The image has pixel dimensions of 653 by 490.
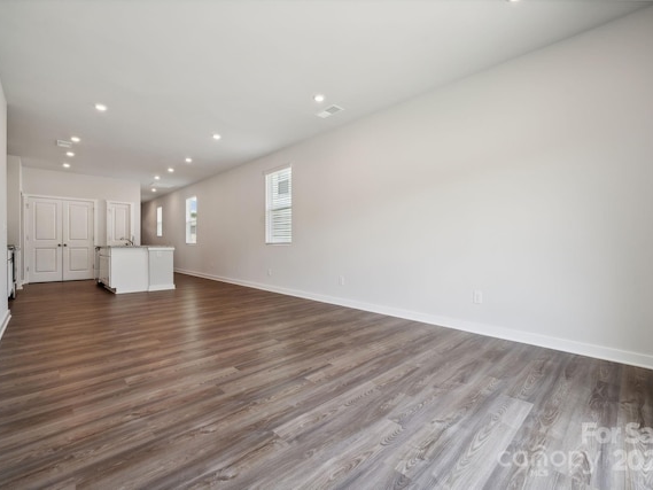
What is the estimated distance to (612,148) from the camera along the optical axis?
233 cm

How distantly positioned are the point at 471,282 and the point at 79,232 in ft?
29.7

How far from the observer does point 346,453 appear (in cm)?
132

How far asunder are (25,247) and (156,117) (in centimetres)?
552

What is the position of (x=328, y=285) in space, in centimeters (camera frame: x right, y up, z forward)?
(4, -64, 468)

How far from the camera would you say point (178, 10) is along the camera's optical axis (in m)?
2.31

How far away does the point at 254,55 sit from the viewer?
284cm

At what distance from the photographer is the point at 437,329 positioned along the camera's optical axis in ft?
10.4

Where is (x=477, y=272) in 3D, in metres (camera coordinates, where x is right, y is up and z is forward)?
(1.60, -0.29, 3.07)

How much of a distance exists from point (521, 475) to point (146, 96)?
4.72m

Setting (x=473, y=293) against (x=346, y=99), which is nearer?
(x=473, y=293)

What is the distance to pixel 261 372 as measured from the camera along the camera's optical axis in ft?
7.10

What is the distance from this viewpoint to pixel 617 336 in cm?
231

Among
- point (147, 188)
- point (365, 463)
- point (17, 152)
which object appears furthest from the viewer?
point (147, 188)

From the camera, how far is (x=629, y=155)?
89.2 inches

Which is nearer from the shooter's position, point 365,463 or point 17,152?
point 365,463

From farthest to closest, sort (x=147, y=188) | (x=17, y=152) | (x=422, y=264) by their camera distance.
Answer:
(x=147, y=188), (x=17, y=152), (x=422, y=264)

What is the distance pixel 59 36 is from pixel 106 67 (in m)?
0.45

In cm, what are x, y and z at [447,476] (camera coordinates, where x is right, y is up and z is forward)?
(49, -94, 119)

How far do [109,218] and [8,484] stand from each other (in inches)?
329

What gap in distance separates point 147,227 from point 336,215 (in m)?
10.3

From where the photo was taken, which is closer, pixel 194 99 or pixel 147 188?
pixel 194 99

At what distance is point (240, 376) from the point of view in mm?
2094
